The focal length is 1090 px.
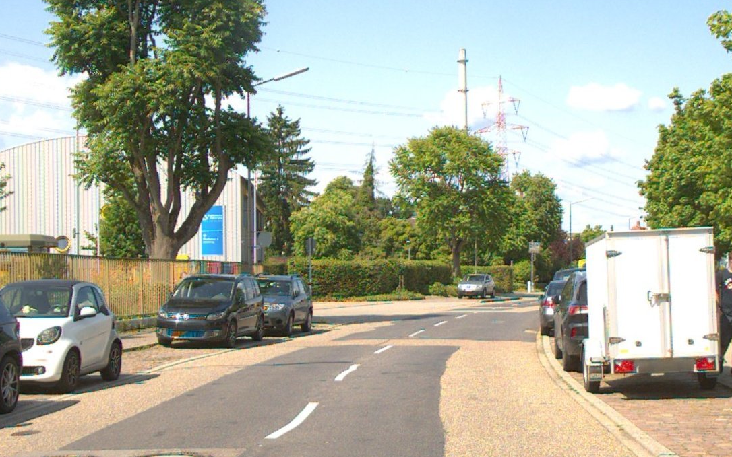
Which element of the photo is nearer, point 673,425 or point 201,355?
point 673,425

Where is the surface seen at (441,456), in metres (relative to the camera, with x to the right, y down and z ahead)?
(0.65, 1.85, 9.17)

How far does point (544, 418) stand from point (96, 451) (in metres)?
4.90

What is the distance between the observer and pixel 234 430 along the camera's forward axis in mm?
11107

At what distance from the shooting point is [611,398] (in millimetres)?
14113

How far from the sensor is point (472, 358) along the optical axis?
21.1 metres

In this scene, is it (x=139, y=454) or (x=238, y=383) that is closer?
(x=139, y=454)

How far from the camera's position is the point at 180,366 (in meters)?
20.5

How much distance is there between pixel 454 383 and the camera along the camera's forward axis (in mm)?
15960

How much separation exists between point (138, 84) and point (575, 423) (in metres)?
25.0

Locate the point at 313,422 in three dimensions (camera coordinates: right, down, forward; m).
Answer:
(-0.57, 2.00, 11.67)

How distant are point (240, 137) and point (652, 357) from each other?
24172 mm

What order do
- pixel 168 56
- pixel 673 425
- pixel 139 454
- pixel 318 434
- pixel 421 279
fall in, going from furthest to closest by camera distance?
pixel 421 279
pixel 168 56
pixel 673 425
pixel 318 434
pixel 139 454

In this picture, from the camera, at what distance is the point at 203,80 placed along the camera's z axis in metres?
34.2

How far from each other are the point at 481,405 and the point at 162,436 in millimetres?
4249

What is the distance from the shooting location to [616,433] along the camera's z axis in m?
11.1

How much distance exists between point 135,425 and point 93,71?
87.8ft

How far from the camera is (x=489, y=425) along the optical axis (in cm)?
1132

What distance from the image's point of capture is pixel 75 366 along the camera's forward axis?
1563 centimetres

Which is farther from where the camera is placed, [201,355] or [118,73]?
[118,73]

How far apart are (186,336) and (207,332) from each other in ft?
1.78

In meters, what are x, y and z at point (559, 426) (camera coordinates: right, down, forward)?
(2.02, 1.98, 11.30)

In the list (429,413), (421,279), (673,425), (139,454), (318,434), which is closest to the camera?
(139,454)
